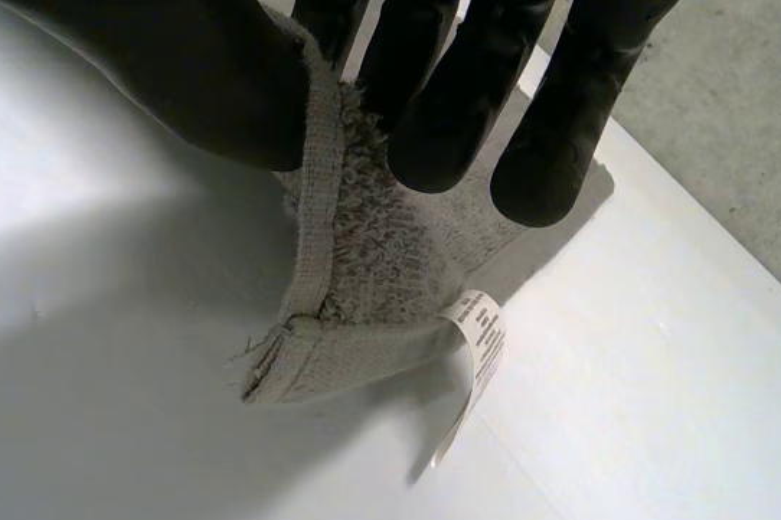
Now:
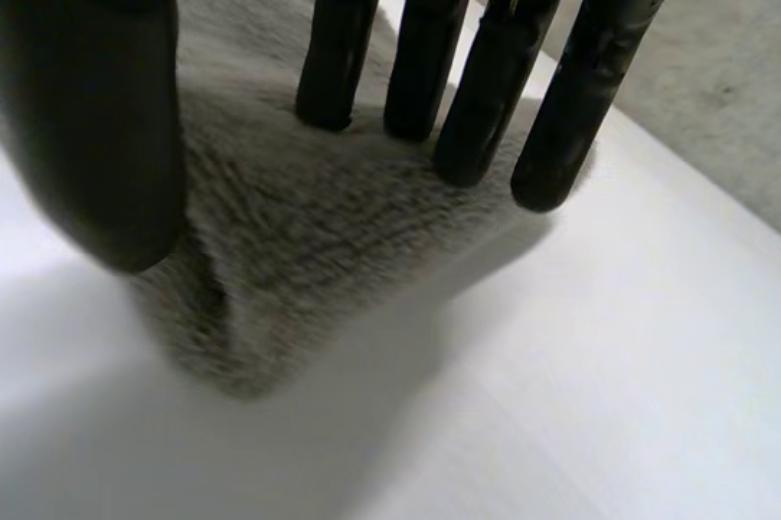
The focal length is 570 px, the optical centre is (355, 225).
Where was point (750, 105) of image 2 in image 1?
[667, 62]
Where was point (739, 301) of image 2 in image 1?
[617, 226]
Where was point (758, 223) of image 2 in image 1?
[662, 173]
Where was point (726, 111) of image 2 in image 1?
[647, 66]
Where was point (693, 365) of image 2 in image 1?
[551, 262]
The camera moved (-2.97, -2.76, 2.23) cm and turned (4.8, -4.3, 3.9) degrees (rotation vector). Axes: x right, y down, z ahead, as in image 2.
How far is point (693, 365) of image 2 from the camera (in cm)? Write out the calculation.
In image 1: (551, 262)
Lens distortion: small
With the camera's turn undone = (551, 262) rotated by (-4.8, 4.3, -3.9) degrees = (606, 297)
Disparity in x = 606 - 693 = -87 px
Pixels from centre = 606 - 355 = 251 px
Depth = (focal length · move right - pixels from centre · move ahead) / disparity = (570 · (-2.97) - 251 · 2.23) / (-87) = (-1692.9 - 559.73) / (-87) = -2252.63 / (-87) = 25.9 cm
